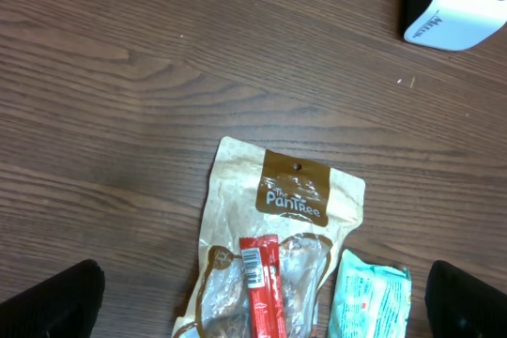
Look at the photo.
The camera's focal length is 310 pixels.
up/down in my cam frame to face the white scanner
up
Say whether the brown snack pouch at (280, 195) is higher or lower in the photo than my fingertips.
Higher
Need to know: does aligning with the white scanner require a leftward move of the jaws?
Nope
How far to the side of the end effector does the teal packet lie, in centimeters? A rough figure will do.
3 to the right
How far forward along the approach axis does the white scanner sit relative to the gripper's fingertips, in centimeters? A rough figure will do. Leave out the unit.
26
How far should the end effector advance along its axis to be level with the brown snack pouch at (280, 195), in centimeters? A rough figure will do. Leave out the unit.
16
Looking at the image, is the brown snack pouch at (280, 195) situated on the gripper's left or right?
right
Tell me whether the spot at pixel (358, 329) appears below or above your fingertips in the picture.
Below
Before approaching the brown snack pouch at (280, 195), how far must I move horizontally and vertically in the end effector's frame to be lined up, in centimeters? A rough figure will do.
2 to the right and 7 down
